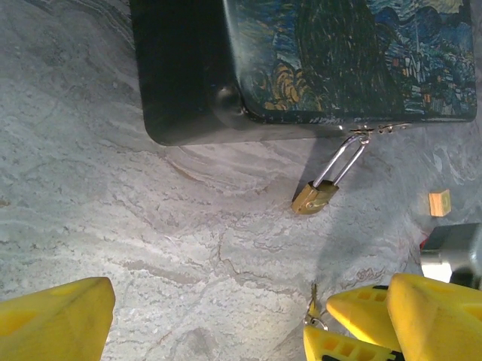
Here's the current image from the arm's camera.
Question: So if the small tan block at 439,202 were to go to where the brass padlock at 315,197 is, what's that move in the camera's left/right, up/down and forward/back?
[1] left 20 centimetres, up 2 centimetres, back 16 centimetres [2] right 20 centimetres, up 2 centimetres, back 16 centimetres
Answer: 1

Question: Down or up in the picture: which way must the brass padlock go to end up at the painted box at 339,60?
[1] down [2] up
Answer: 2

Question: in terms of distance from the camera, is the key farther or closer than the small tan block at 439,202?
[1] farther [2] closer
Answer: 2

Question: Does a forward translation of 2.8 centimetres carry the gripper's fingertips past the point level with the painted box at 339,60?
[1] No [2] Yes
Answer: 1

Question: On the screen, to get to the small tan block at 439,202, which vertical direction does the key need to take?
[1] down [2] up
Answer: 2

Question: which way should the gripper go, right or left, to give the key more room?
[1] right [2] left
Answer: 2

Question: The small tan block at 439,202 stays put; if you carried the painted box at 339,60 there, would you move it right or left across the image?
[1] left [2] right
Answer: 2

